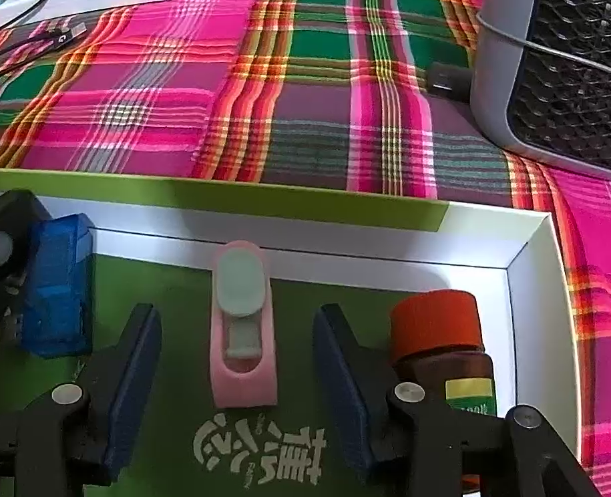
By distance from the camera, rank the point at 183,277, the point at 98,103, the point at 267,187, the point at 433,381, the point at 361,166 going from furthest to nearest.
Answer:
the point at 98,103, the point at 361,166, the point at 183,277, the point at 267,187, the point at 433,381

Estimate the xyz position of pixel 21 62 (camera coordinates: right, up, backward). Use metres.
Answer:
(-0.209, 0.138, -0.229)

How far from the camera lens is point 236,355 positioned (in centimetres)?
10.8

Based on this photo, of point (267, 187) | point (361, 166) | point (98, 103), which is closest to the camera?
point (267, 187)

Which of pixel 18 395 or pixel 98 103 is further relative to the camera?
pixel 98 103

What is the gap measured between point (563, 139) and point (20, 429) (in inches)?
8.12

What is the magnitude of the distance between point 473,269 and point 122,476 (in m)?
0.14

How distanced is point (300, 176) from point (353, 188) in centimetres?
2.3

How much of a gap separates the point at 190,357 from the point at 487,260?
10.8cm

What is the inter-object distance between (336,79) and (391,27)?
7.6 cm

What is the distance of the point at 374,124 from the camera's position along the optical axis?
0.18 meters

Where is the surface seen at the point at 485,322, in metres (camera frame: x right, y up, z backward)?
(0.065, -0.027, -0.135)

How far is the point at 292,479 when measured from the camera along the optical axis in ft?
0.36

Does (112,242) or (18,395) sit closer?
(18,395)

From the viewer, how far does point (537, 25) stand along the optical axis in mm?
119

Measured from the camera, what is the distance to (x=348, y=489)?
107 mm

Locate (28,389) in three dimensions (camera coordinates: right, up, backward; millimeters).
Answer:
(-95, -53, -116)

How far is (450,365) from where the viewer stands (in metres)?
0.10

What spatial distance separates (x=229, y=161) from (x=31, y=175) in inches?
3.32

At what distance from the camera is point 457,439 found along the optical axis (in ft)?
0.23

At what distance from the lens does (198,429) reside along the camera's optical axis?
116 mm

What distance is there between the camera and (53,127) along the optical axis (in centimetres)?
18.6

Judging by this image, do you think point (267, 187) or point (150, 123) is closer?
point (267, 187)
